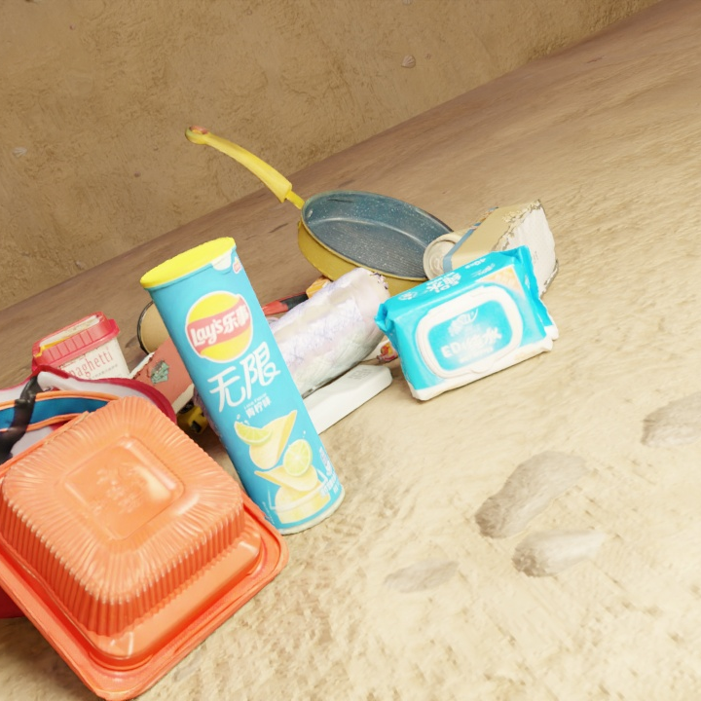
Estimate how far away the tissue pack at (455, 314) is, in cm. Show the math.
Edges: (376, 323), (532, 259)
Physical size across the line of sight ~ 14.3 cm
Size in the image = sqrt((532 - 376)**2 + (323 - 259)**2) = 169 px
Focal length ~ 890 px
Depth = focal length * physical size / size in the image = 890 * 14.3 / 169 = 75.3 cm
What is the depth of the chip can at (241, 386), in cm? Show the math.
Edges: (181, 253), (316, 524)
Physical size across the line of sight ~ 22.0 cm
Size in the image = sqrt((316 - 181)**2 + (524 - 253)**2) = 303 px
Depth = focal length * physical size / size in the image = 890 * 22.0 / 303 = 64.6 cm
